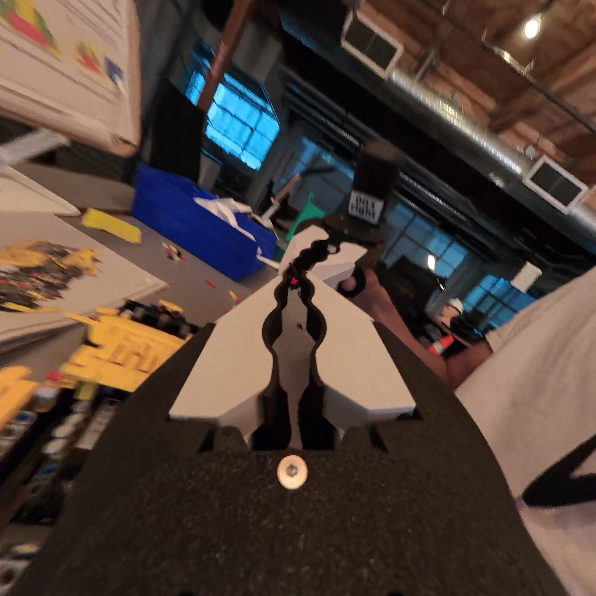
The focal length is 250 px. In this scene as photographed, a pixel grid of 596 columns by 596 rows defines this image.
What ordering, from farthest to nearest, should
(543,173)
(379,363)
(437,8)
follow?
1. (543,173)
2. (437,8)
3. (379,363)

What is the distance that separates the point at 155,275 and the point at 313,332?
14.32 inches

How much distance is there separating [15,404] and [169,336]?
0.283 feet

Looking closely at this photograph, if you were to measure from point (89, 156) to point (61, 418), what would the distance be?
3.750 m

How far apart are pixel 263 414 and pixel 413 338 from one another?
397 mm

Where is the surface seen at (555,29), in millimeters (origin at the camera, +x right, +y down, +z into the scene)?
(2397, -2507, 2330)

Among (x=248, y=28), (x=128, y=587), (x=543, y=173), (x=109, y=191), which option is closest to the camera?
(x=128, y=587)

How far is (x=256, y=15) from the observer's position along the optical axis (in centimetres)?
438.9

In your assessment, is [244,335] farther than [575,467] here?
No

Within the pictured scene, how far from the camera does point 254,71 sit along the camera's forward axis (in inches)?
186.64

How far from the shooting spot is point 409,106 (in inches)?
121.42

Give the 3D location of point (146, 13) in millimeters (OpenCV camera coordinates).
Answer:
(-2200, -4119, 3620)

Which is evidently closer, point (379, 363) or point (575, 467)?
point (379, 363)

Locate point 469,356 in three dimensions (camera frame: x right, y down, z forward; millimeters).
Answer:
(275, 93, 400)

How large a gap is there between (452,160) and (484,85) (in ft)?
4.021

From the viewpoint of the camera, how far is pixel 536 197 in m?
3.234

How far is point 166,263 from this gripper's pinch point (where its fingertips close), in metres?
0.371

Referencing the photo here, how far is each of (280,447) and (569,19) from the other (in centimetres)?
406.0

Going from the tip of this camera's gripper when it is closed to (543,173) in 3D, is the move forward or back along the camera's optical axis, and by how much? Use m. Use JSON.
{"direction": "forward", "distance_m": 2.807}

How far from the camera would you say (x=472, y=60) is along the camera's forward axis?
3.047 meters

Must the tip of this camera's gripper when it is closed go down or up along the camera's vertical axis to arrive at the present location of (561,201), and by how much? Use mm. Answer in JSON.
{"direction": "up", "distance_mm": 1146}

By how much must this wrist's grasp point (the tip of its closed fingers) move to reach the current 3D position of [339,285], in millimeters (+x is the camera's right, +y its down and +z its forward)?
(45, 1, 124)

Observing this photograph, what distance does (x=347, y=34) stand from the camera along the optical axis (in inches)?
108.81

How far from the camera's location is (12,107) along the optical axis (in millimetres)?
254

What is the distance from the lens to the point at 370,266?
24.6 centimetres

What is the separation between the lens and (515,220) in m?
4.607

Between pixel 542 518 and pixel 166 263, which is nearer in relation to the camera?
pixel 542 518
